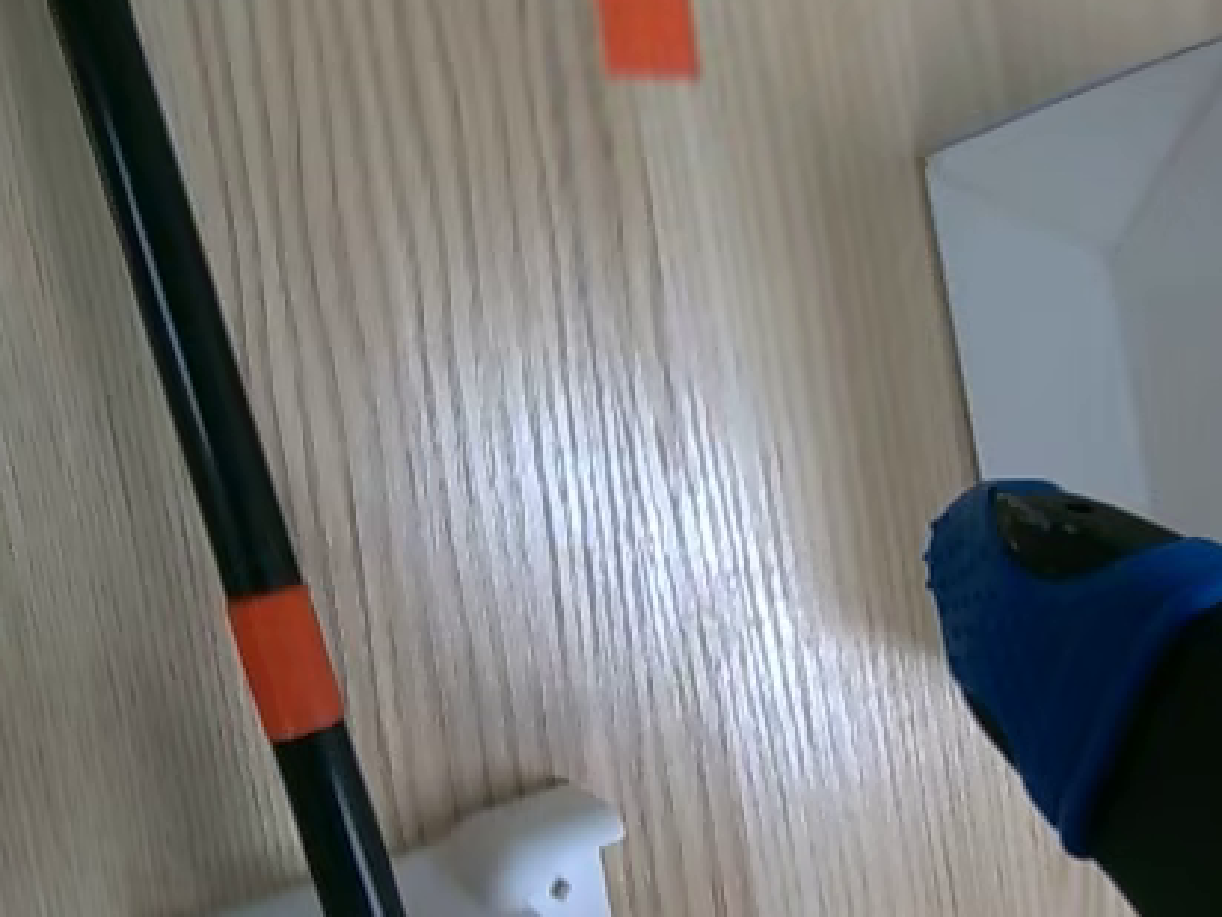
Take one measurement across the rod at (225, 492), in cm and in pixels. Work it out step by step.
Physical span: about 1.0 cm
Edges: (200, 500), (271, 479)
Apparent span = sqrt((271 - 200)^2 + (500 - 479)^2) = 74 px
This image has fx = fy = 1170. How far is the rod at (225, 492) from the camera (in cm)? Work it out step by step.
Distance = focal length * physical span / apparent span = 1170 * 1.0 / 74 = 15.8 cm
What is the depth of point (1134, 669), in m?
0.084
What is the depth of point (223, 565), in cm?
16.8
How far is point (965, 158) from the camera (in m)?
0.232
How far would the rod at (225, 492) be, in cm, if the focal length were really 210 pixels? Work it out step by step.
Distance = focal length * physical span / apparent span = 210 * 1.0 / 74 = 2.8 cm
